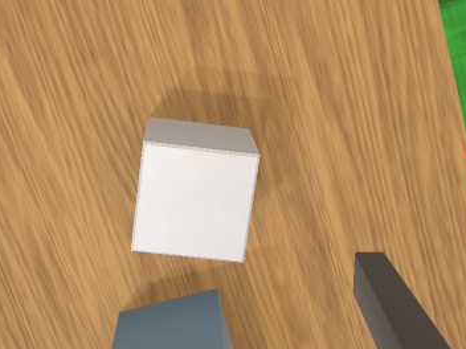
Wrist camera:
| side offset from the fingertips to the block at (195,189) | 0.004 m right |
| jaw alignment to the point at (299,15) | 0.054 m right, 0.034 m up |
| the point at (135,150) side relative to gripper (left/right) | Left |
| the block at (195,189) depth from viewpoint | 0.266 m |
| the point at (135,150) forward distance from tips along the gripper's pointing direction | 0.188 m |
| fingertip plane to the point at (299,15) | 0.193 m |
